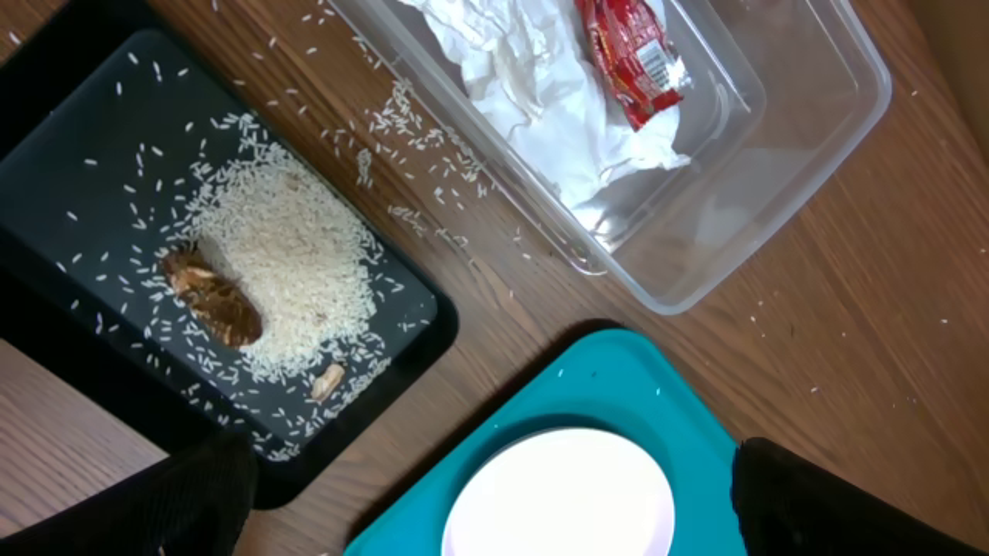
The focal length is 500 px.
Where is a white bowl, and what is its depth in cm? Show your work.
Location: (567, 496)
Opposite edges: (462, 491), (671, 491)
Size in pixels = 671 - 462 = 209 px
Physical size ~ 16.7 cm
Distance = focal length * physical size / size in pixels = 500 * 16.7 / 209 = 40.0 cm
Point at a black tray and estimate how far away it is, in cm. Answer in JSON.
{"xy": [78, 122], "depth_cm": 28.1}
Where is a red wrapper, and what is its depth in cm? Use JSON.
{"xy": [637, 59], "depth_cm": 31.4}
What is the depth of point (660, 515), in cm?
40.3
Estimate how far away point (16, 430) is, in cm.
31.0
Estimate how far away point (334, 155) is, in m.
0.316
